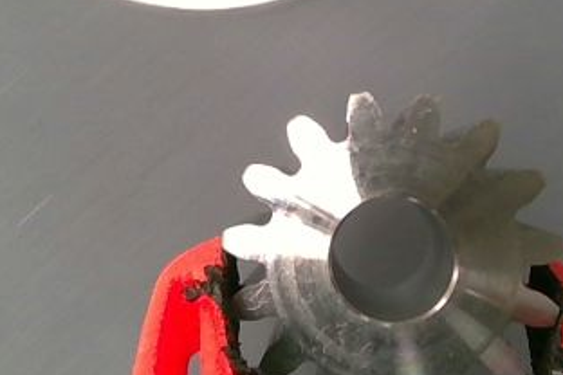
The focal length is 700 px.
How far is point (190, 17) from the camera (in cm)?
17.8
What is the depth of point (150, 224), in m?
0.168
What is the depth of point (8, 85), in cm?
17.3
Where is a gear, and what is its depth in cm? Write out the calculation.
Location: (399, 338)
Endpoints: (240, 289), (551, 234)
Span in pixels = √((551 - 240)² + (289 - 234)²) = 316 px
Real span ≈ 3.8 cm
Distance from the camera = focal length · real span / span in pixels = 700 · 3.8 / 316 = 8.4 cm
